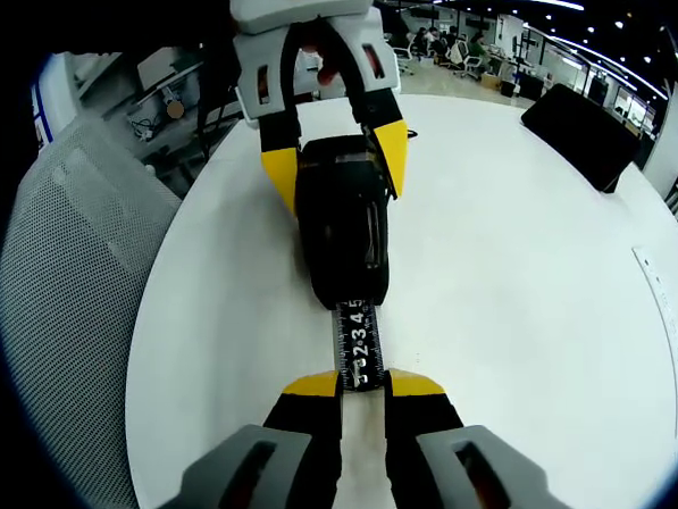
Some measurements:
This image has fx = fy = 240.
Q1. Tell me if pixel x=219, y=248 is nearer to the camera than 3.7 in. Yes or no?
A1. no

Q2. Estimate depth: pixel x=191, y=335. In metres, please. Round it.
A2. Pixel x=191, y=335 sits about 0.15 m away.

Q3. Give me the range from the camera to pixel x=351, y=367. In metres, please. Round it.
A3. Its depth is about 0.12 m.

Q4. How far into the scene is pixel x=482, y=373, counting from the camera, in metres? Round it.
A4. About 0.11 m from the camera.

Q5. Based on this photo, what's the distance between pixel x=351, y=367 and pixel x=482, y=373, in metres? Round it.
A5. It comes to 0.08 m.

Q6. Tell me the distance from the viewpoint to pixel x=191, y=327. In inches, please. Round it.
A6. Roughly 6 in.

